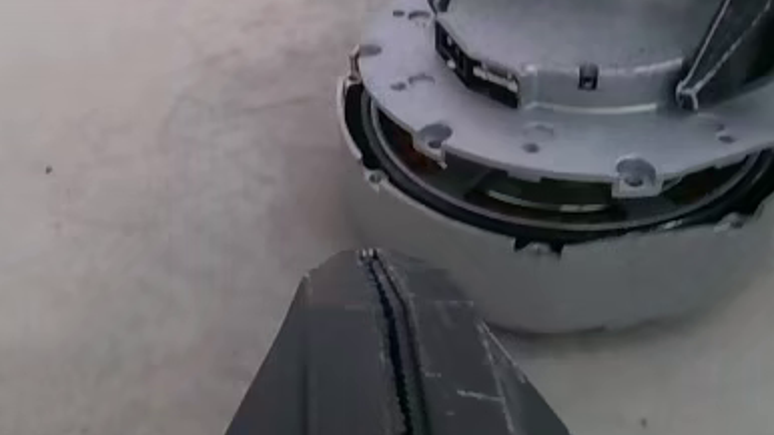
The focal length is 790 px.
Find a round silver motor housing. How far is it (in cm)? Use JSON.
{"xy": [526, 155], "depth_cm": 12.8}
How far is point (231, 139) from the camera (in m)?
0.187
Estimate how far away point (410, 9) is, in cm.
17.2
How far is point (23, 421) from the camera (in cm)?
13.8
